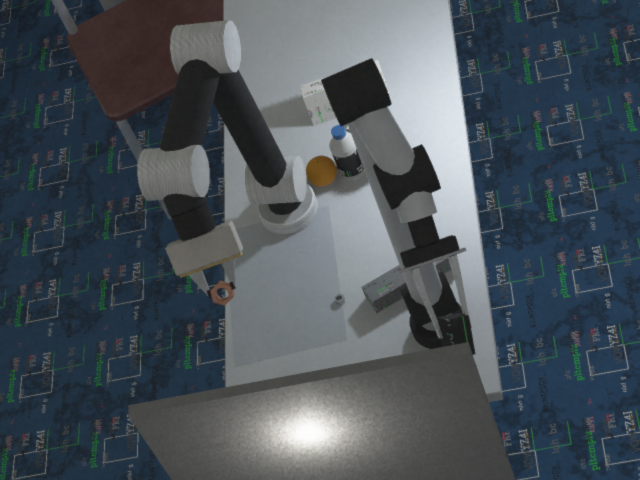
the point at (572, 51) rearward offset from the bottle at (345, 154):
4.2 ft
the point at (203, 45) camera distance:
9.6 ft
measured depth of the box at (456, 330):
8.7 ft
